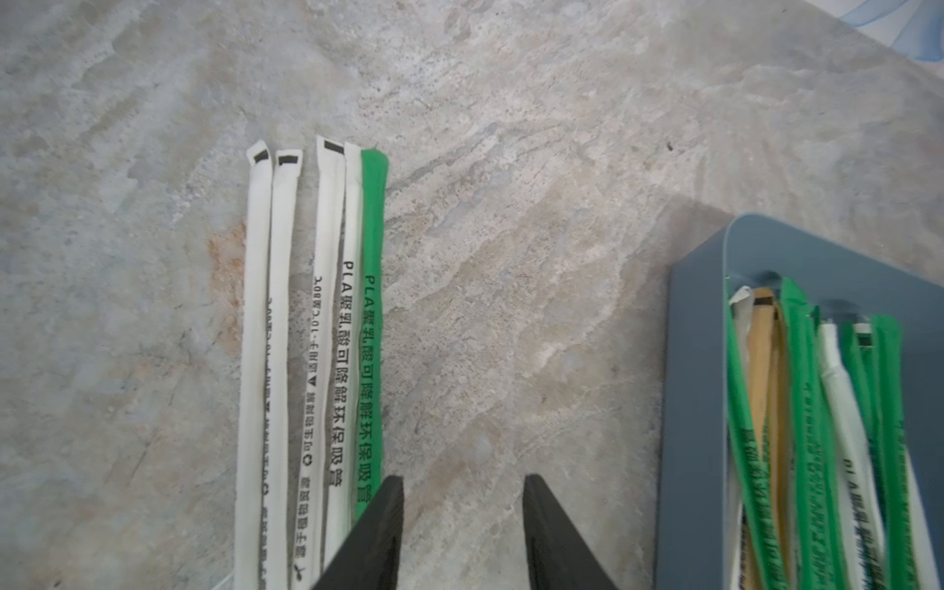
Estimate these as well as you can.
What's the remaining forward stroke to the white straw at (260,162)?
110 mm forward.
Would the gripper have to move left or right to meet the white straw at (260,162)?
For the white straw at (260,162), it's left.
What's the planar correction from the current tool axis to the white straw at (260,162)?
Move 100 mm left and 71 mm up.
